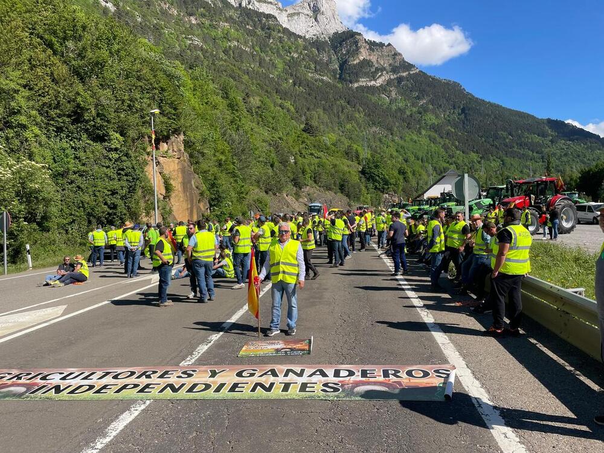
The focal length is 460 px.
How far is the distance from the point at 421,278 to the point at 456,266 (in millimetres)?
1920

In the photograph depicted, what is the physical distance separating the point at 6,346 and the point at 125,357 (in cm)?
244

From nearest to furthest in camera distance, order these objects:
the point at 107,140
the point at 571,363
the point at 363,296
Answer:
the point at 571,363, the point at 363,296, the point at 107,140

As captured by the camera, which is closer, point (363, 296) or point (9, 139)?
point (363, 296)

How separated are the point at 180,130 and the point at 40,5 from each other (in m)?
14.4

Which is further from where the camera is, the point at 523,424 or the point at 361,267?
the point at 361,267

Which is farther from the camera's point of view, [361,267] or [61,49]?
[61,49]

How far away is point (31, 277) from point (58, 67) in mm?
19528

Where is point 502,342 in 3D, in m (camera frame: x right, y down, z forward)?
(2.92, 1.69, 6.65)

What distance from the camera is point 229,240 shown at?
18516mm

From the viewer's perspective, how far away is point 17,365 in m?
6.17

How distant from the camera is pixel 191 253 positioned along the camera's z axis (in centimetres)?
1034

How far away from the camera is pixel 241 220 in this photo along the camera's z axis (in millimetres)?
12195

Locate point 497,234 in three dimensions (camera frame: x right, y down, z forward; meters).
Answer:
(2.92, 0.11, 6.84)

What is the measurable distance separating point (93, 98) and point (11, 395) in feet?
104

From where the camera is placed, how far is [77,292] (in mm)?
13109

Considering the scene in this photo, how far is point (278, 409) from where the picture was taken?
4.48 metres

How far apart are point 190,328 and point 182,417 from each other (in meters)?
3.64

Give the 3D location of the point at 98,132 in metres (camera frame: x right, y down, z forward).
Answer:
(-14.30, -6.61, 32.25)

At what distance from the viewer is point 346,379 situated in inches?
205

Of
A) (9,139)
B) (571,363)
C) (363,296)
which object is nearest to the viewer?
(571,363)

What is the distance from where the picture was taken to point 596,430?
3984mm

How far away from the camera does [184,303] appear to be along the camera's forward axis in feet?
34.2
